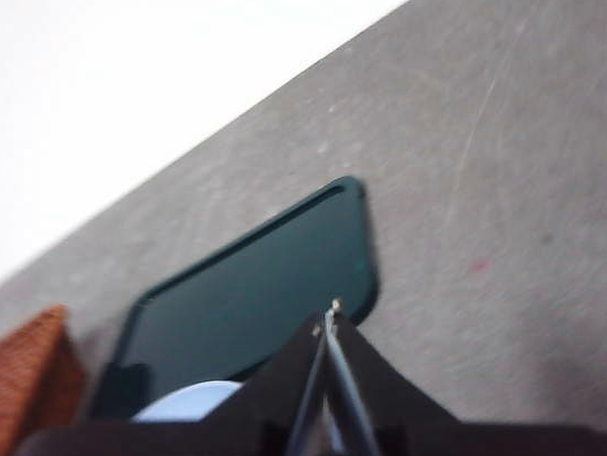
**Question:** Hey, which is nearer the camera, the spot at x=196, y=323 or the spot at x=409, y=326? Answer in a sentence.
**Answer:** Of the two, the spot at x=196, y=323 and the spot at x=409, y=326, the one nearest the camera is the spot at x=409, y=326.

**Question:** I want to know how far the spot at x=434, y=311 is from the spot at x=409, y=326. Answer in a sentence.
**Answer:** The real-world distance between the spot at x=434, y=311 and the spot at x=409, y=326 is approximately 1.6 cm.

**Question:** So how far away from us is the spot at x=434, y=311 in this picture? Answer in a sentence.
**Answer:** From where the picture was taken, the spot at x=434, y=311 is about 27.2 cm away.

